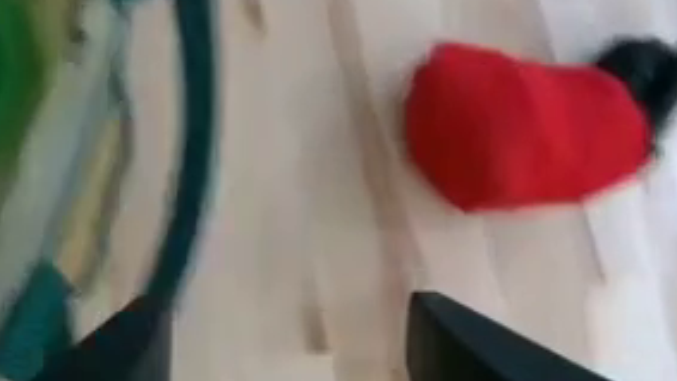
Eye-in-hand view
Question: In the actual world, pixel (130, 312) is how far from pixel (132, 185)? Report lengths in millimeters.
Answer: That's roughly 234 mm.

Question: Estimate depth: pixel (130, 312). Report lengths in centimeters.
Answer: Roughly 9 cm.

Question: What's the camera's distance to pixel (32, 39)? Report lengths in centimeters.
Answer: Maybe 18 cm.

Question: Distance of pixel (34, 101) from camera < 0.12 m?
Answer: no

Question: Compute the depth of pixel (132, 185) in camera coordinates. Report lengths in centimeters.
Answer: 32 cm.

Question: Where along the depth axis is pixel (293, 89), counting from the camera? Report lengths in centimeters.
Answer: Approximately 35 cm.

